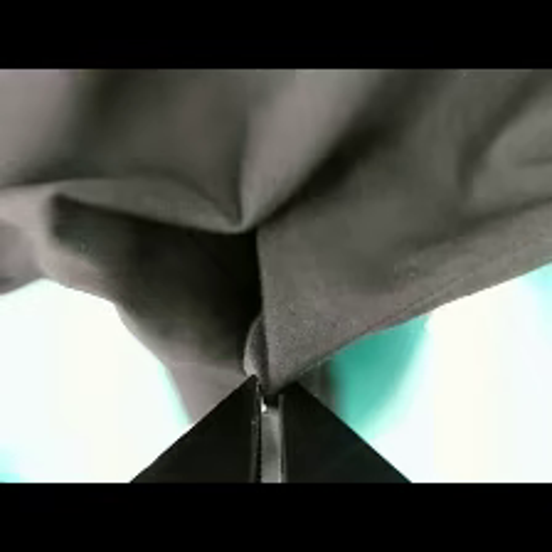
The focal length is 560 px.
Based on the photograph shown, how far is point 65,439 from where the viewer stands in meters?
0.41

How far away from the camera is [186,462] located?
0.11 metres

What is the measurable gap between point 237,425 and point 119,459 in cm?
28.5

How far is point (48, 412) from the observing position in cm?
41.2

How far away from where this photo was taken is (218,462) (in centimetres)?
11.0

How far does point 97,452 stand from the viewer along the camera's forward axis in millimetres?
400

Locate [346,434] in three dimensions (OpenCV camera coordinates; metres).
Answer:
(0.023, 0.028, 0.121)

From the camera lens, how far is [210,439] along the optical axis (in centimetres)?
12.0

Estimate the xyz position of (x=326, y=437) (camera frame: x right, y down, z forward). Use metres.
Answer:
(0.018, 0.028, 0.120)

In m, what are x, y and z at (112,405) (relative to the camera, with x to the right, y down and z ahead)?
(-0.083, 0.064, 0.369)

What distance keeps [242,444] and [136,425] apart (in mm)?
256

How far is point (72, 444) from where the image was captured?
412 mm

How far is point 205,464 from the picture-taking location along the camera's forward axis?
10.9 cm

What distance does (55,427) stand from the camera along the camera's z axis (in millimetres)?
415
